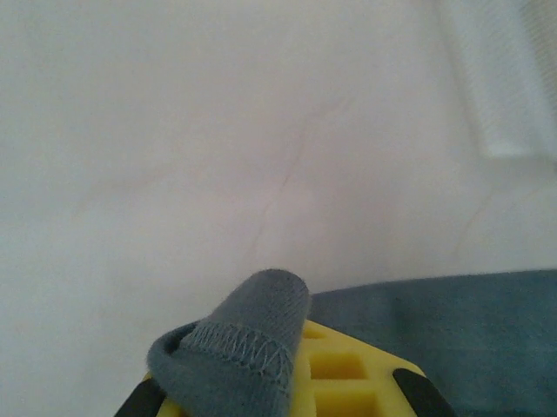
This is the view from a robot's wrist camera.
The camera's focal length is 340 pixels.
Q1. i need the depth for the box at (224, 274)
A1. The camera can't see the box from here.

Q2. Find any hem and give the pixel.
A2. (239, 343)

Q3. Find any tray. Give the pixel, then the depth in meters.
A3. I can't find the tray in this picture.

